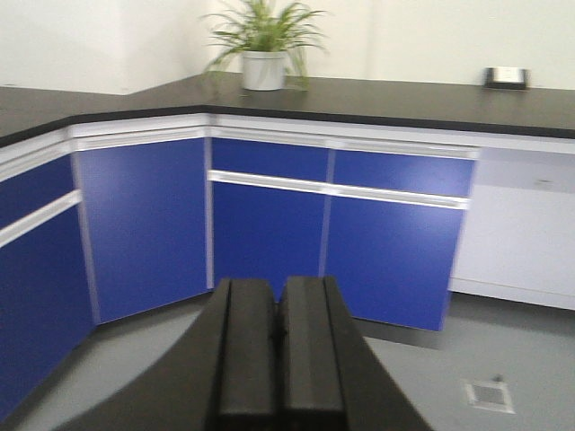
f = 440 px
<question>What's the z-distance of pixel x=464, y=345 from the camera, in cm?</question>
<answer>Roughly 146.1 centimetres from the viewpoint.</answer>
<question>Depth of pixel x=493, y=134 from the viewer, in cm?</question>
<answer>Somewhere near 112.3 centimetres.</answer>
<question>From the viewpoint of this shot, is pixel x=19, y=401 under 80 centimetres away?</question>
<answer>No</answer>
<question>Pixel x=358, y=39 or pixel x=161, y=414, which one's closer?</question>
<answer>Going with pixel x=161, y=414.</answer>
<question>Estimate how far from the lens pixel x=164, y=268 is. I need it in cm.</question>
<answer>Its depth is about 146.4 centimetres.</answer>
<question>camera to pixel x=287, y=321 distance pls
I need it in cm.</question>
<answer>About 9.4 centimetres.</answer>
